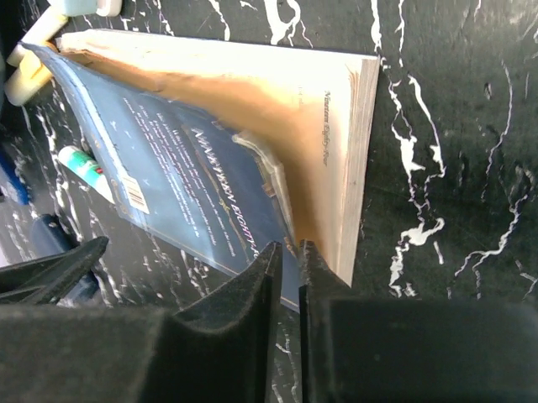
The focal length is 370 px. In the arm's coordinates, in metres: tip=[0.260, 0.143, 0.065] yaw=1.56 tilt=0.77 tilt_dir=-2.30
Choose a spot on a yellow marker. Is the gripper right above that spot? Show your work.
Yellow marker: at (31, 75)
Spot straight below the gripper: (337, 216)
Offset right in the picture ≈ -0.304 m
Offset up in the picture ≈ 0.057 m
Picture right, in the arm's axes = (cos(yaw), sin(yaw)) = (cos(1.56), sin(1.56)) = (0.011, 1.000)
Picture up, in the arm's axes = (-sin(yaw), cos(yaw)) = (-1.000, 0.011)
Move = offset right × picture right + offset up × picture up = -0.304 × (0.011, 1.000) + 0.057 × (-1.000, 0.011) = (-0.060, -0.303) m
Goal = tip + move = (0.260, 0.143) + (-0.060, -0.303) = (0.200, -0.160) m
Distance to move = √((-0.060)² + (-0.303)²) = 0.309 m
Lined up (within 0.02 m)? 0.309 ≥ 0.02, so no
